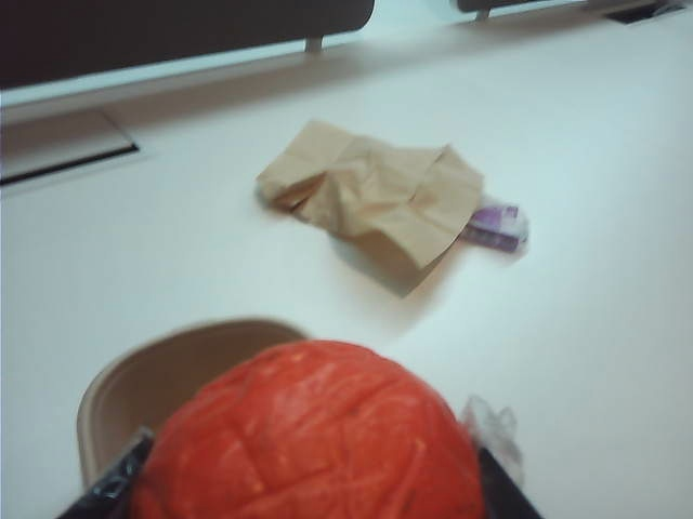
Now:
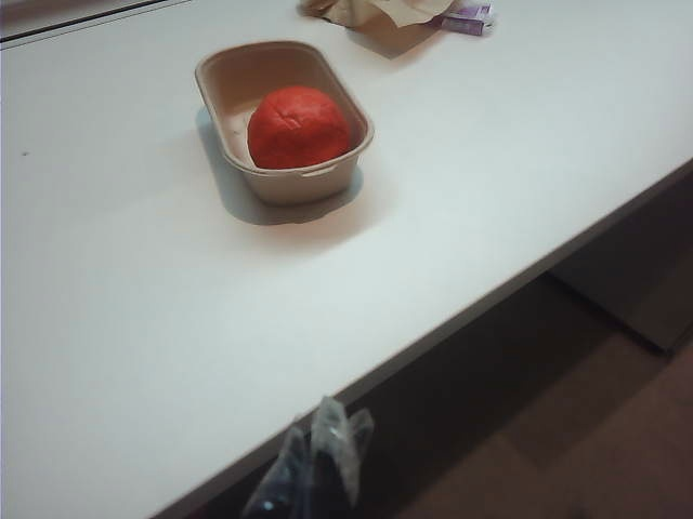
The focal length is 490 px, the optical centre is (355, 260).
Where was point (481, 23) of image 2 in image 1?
[514, 239]
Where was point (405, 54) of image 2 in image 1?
[420, 287]
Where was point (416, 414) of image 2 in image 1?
out of view
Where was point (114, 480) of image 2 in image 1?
out of view
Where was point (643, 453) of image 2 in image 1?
out of view
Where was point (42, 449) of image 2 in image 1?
out of view
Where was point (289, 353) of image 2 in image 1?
out of view
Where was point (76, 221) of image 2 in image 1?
out of view
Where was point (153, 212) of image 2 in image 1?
out of view
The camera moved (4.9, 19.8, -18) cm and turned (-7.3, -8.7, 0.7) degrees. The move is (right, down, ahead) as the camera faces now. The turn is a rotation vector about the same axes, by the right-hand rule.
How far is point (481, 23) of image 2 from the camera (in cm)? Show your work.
In image 1: (514, 239)
Lens distortion: small
Without the rotation = (514, 239) rotated by (7.3, 8.7, -0.7) degrees = (604, 170)
Disparity in y = 170 - 23 = 147 px
Pixels from centre = 170 - 260 = -90 px
Depth = (focal length * move down - pixels from centre * move ahead) / disparity = (490 * 19.8 - (-90) * (-18)) / 147 = (9702 - 1620) / 147 = 8082 / 147 = 55.0 cm
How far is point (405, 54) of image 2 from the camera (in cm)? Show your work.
In image 1: (420, 287)
Lens distortion: small
Without the rotation = (420, 287) rotated by (7.3, 8.7, -0.7) degrees = (498, 223)
Disparity in y = 223 - 54 = 169 px
Pixels from centre = 223 - 260 = -37 px
Depth = (focal length * move down - pixels from centre * move ahead) / disparity = (490 * 19.8 - (-37) * (-18)) / 169 = (9702 - 666) / 169 = 9036 / 169 = 53.5 cm
